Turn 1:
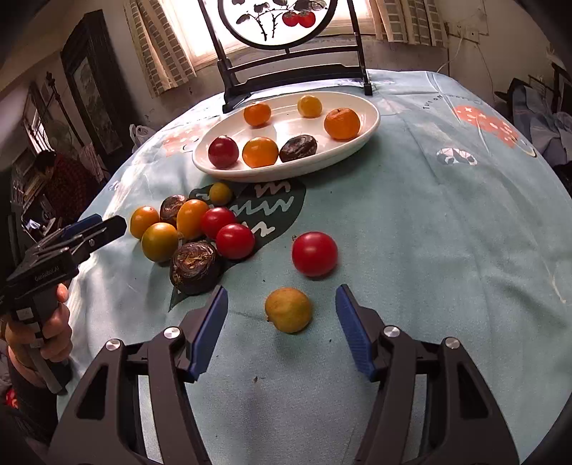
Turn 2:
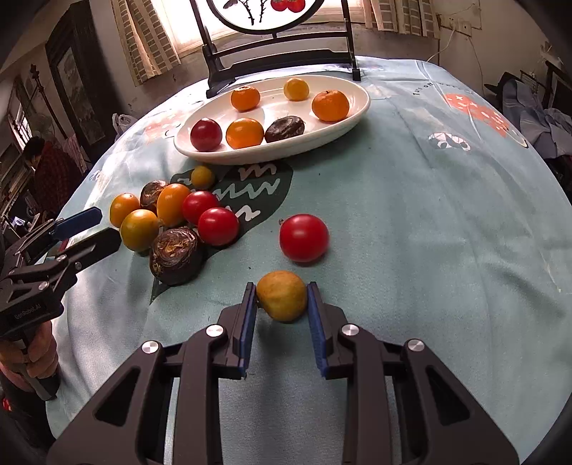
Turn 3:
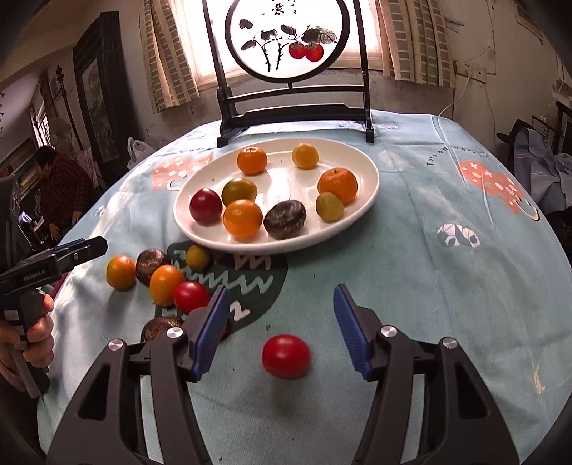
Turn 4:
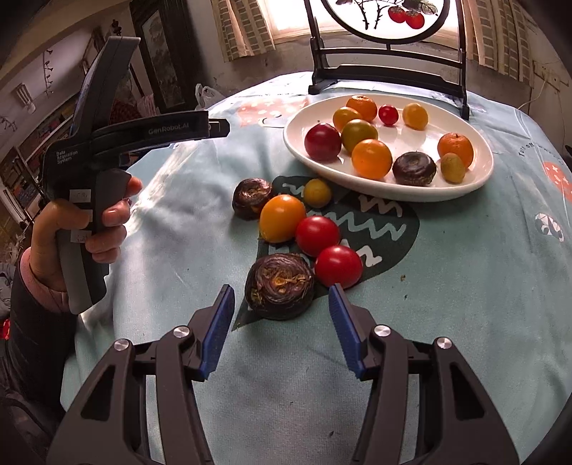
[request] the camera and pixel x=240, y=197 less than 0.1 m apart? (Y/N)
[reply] N
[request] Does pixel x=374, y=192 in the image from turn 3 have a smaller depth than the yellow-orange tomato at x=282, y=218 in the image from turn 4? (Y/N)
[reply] N
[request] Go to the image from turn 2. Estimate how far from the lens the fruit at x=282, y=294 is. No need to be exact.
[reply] about 0.11 m
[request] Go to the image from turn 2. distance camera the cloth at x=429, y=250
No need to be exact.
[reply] about 0.12 m
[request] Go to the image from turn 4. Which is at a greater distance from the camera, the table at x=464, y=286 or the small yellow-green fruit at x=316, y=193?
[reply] the small yellow-green fruit
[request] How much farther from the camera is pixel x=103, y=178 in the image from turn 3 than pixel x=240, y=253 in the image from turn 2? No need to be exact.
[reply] 1.28 m
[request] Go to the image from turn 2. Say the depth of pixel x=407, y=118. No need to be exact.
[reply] about 0.21 m
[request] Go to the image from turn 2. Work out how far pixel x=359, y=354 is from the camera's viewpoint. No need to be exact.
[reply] about 0.06 m
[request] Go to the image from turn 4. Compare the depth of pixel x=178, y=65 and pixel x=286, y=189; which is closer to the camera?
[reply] pixel x=286, y=189
